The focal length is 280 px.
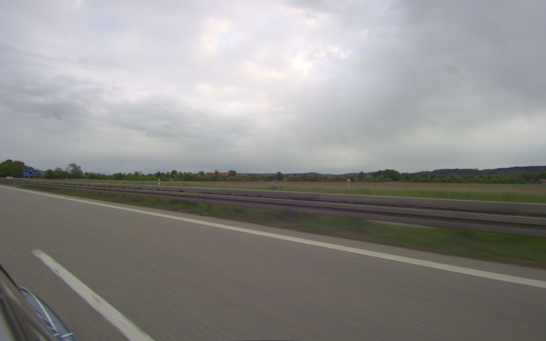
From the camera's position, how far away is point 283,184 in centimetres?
3102

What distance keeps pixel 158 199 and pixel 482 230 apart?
38.0 ft

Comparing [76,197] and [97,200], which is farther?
[76,197]

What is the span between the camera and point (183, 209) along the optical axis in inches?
455

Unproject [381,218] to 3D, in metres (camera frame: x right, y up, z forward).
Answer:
(2.45, -1.04, 6.17)

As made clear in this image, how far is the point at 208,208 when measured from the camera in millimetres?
10701

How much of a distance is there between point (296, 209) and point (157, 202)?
8331 millimetres

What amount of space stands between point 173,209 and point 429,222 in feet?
29.7

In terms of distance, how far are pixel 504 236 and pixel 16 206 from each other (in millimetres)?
19363

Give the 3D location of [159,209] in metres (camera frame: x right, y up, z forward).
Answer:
(-4.59, -1.62, 11.86)

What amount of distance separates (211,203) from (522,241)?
27.6 feet

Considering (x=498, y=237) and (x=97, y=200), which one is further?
(x=97, y=200)

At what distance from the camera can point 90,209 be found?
41.0 feet

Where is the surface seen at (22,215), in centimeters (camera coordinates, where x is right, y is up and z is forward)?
(-939, -170, 1080)

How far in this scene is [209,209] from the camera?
37.6 feet

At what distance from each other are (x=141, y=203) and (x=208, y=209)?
5566mm

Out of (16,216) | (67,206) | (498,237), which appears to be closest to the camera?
(498,237)

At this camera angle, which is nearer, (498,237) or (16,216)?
(498,237)

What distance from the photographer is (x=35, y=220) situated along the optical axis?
31.0ft

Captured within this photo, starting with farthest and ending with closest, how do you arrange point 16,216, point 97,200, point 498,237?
point 97,200 → point 16,216 → point 498,237

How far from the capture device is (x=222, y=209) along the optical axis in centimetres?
1145

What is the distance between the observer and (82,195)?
20.8m

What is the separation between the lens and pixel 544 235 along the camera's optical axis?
4.52 metres
